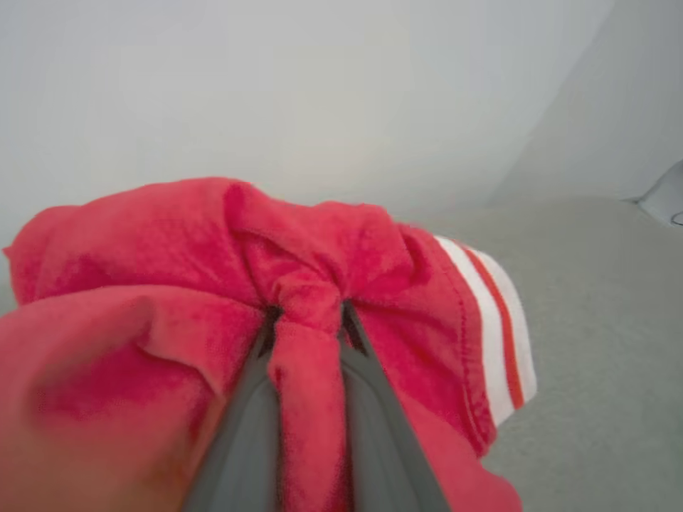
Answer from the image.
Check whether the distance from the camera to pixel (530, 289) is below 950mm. Yep
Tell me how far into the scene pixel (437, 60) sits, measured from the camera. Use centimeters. Around 37.3cm
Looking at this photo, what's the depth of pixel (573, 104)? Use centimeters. Around 51.0cm
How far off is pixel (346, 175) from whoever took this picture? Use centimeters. Around 43.5cm
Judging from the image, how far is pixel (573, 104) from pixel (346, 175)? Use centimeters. Around 35.5cm
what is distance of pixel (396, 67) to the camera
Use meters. Around 0.360m
